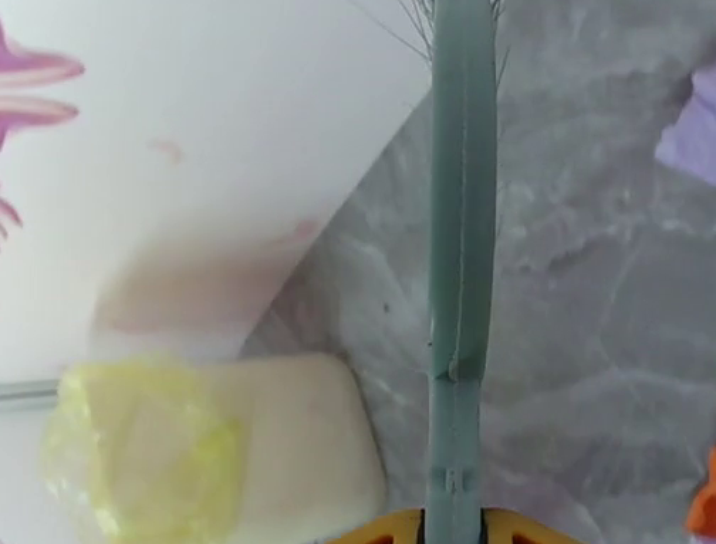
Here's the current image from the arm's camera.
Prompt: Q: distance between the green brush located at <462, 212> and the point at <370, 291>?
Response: approximately 47.1 centimetres

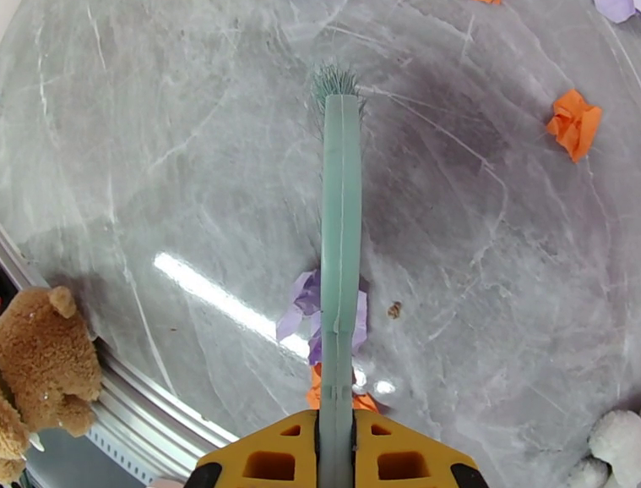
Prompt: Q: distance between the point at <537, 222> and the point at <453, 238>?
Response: approximately 6.5 centimetres

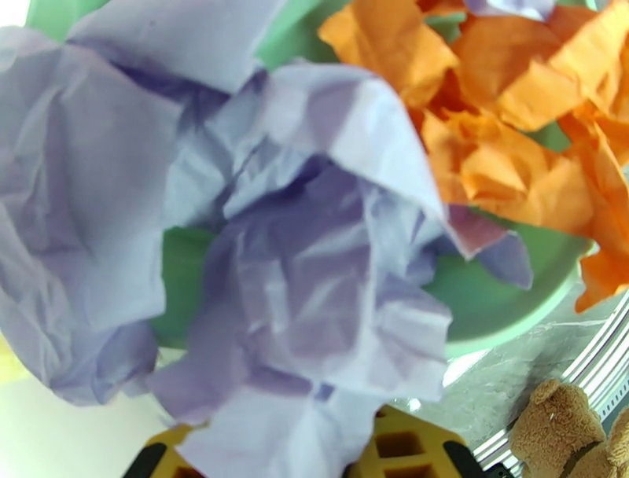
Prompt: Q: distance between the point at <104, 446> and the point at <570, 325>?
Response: approximately 67.7 centimetres

